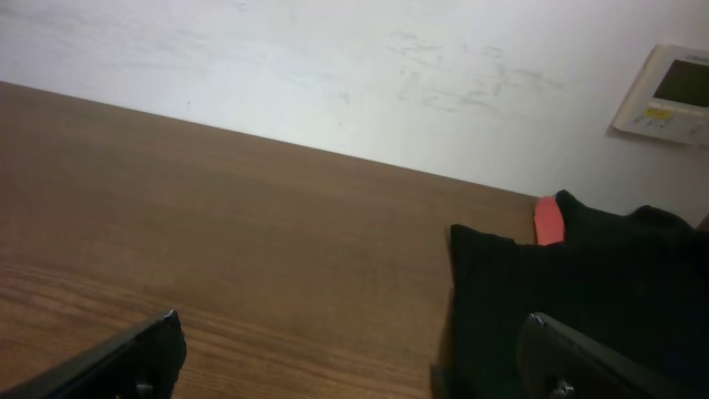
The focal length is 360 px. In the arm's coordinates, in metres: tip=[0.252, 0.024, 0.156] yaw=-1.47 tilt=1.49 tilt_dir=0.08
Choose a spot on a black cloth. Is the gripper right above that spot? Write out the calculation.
Black cloth: at (616, 280)
Spot straight below the gripper: below the picture
Gap right in the picture: about 0.331 m
Gap up in the picture: about 0.244 m
Picture right, in the arm's axes = (cos(yaw), sin(yaw)) = (cos(-1.47), sin(-1.47)) = (0.101, -0.995)
Picture up, in the arm's axes = (-sin(yaw), cos(yaw)) = (0.995, 0.101)
Move = gap right * picture right + gap up * picture up = 0.331 * (0.101, -0.995) + 0.244 * (0.995, 0.101) = (0.276, -0.305) m
Goal = tip + move = (0.252, 0.024) + (0.276, -0.305) = (0.528, -0.281) m
Length of the move = sqrt(0.276^2 + (-0.305)^2) = 0.411 m
Lined up (within 0.02 m)? 0.411 >= 0.02, so no
